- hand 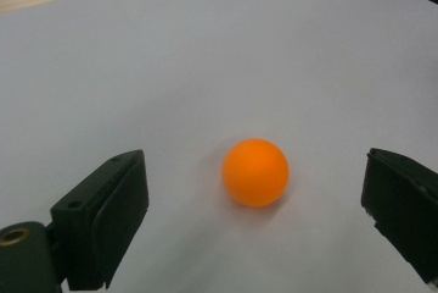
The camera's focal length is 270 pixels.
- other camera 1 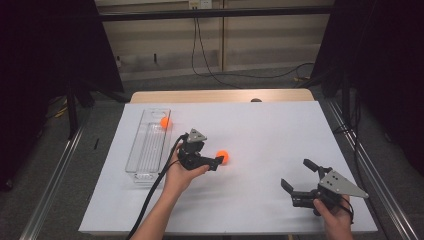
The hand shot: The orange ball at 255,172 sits 142mm from the camera.
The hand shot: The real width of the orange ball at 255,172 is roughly 38mm.
